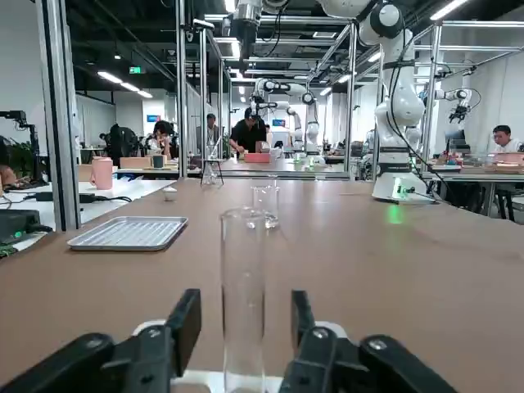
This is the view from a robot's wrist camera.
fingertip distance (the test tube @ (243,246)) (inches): 1.6
